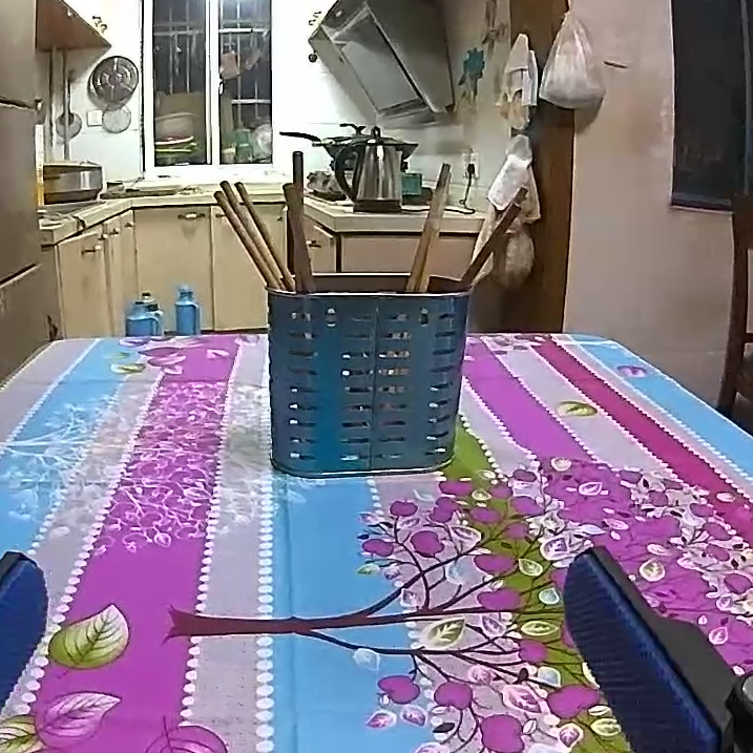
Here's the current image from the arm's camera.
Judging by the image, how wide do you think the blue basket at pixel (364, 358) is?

14.6 cm

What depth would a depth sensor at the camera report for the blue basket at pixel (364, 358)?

47.0 cm

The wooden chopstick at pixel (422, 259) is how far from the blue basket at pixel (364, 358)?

10.3 cm

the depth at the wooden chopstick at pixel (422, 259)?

51.0 cm

